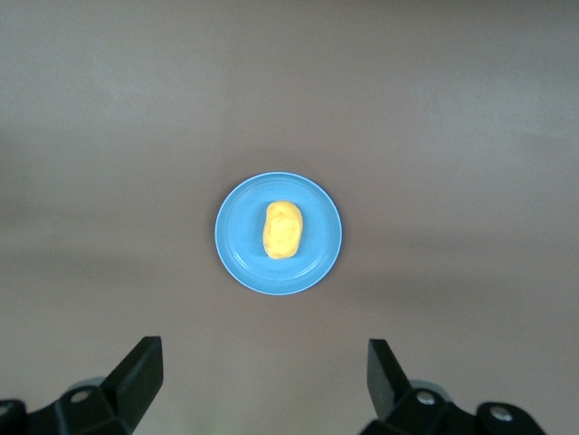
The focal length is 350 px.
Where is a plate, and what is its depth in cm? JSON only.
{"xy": [240, 222], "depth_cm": 56.0}
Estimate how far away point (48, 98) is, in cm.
52.5
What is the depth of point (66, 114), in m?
0.529
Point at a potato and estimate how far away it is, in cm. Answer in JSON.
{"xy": [284, 224], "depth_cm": 51.8}
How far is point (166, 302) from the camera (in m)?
0.588
